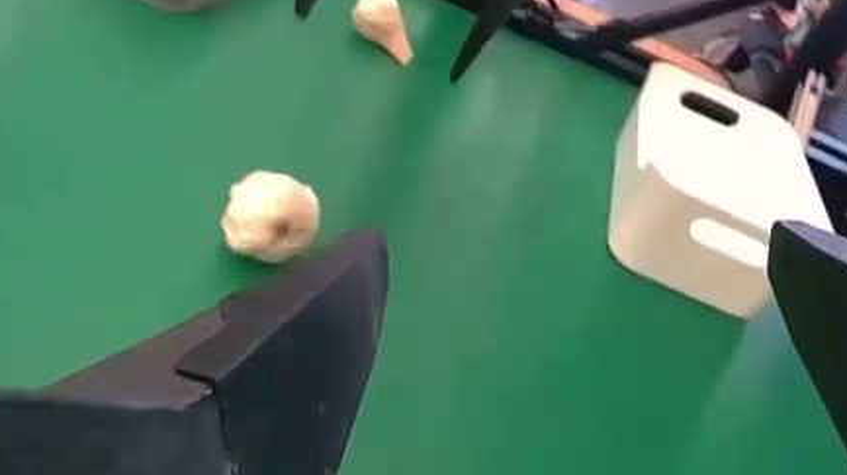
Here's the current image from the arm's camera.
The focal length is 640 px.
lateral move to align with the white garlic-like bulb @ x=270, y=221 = left by 13 centimetres
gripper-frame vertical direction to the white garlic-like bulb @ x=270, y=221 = down
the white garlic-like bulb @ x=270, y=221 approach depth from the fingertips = 18 centimetres
